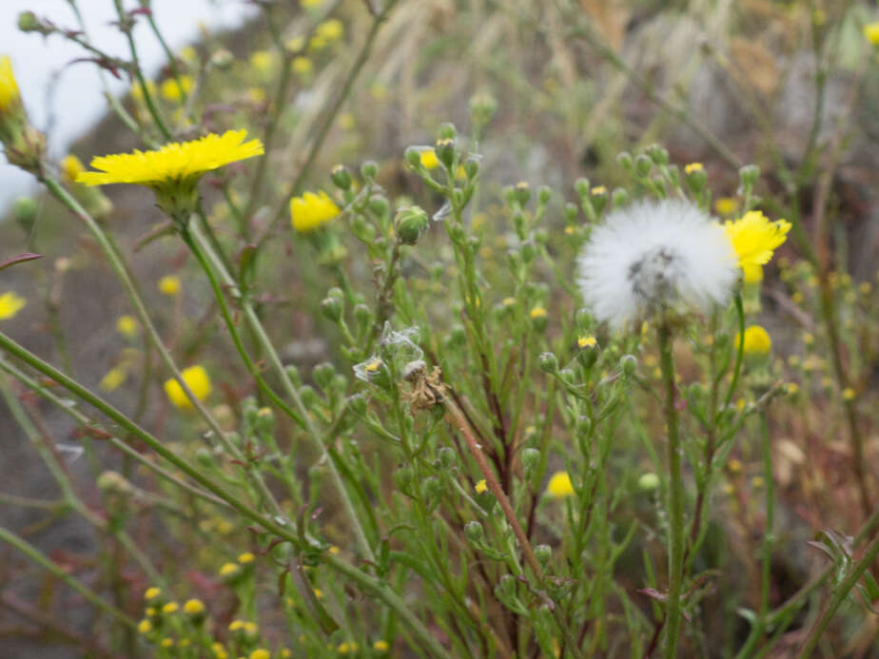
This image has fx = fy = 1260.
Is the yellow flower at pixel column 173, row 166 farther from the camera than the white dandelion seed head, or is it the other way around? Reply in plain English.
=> I think the yellow flower.
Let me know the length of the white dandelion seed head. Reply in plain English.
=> Approximately 2.7 centimetres.
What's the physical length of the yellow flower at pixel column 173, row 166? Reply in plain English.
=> around 3.7 centimetres
